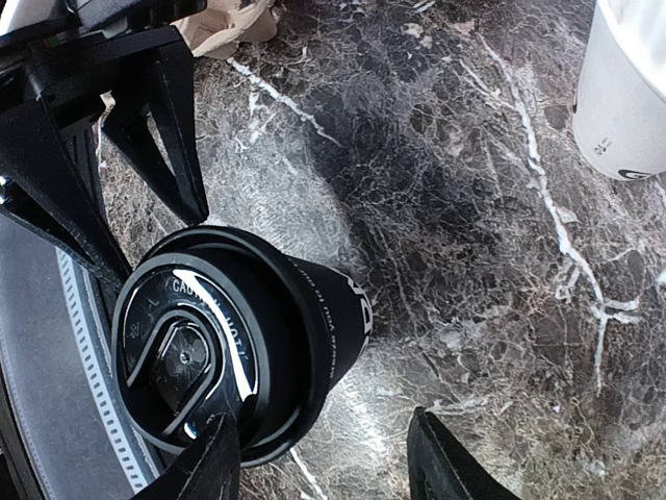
- what depth is the coffee at x=245, y=340 at
(in mm)
- 96mm
- Estimate depth: the point at x=130, y=109. (in mm)
- 138mm
- Depth reading at the point at x=239, y=414? (in mm)
- 94mm
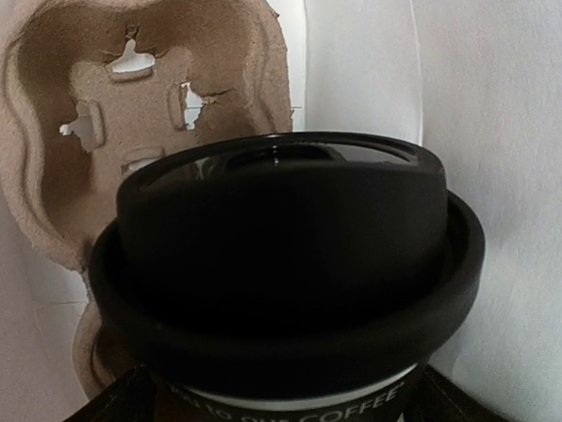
- what depth is the point at x=3, y=81 at
(in mm)
- 71mm
- Estimate depth: the point at x=57, y=20. (in mm)
- 78mm
- Depth reading at the point at x=70, y=41? (in mm)
- 89mm
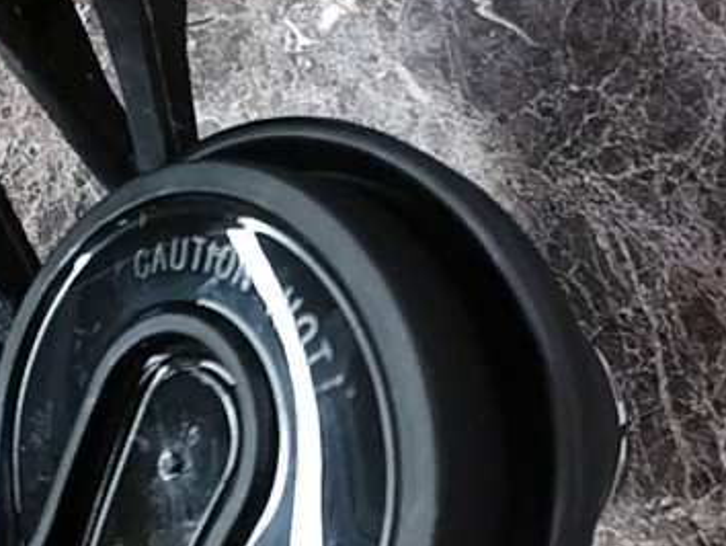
- what depth is the lid at x=214, y=458 at
(in mm)
- 73mm
- Estimate depth: the point at x=552, y=111. (in mm)
- 183mm
- Depth reading at the point at x=526, y=265? (in mm)
- 68mm
